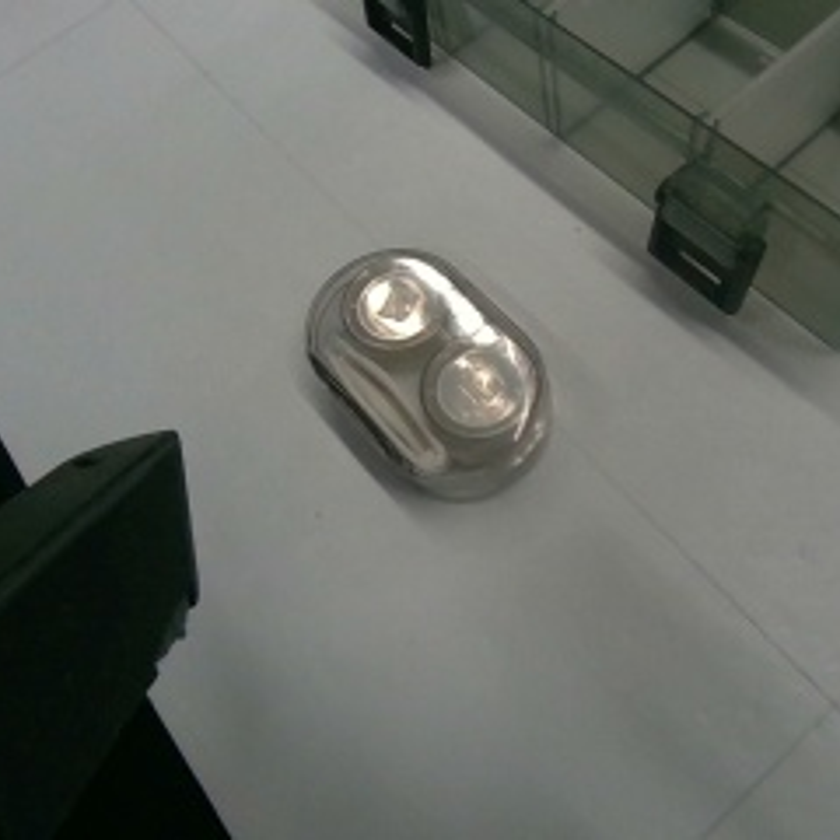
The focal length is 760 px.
Question: Estimate the true distance between the case located at column 432, row 372 and the box located at column 806, row 120. Tell me briefly.
Answer: It's about 11.4cm.

